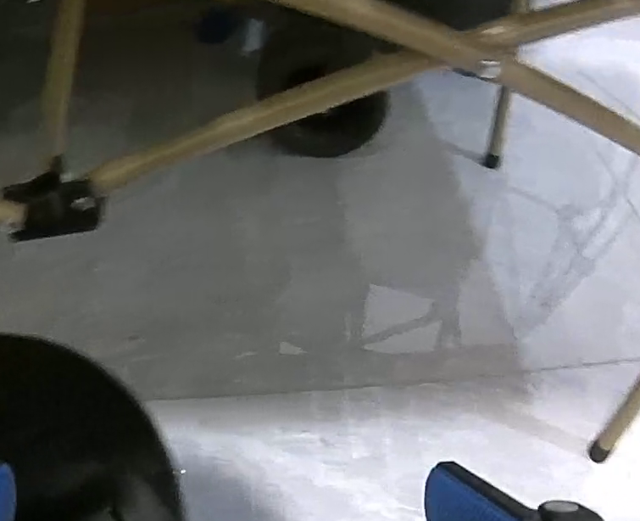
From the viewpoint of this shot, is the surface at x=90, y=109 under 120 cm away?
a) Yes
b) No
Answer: a
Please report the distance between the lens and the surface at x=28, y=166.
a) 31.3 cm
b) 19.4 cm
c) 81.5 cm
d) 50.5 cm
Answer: c
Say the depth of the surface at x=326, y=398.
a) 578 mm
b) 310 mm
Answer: a
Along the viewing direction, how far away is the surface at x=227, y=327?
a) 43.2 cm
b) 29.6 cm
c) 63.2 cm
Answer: c
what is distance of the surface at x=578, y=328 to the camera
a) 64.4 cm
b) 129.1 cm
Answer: a
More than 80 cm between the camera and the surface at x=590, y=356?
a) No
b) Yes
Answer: a
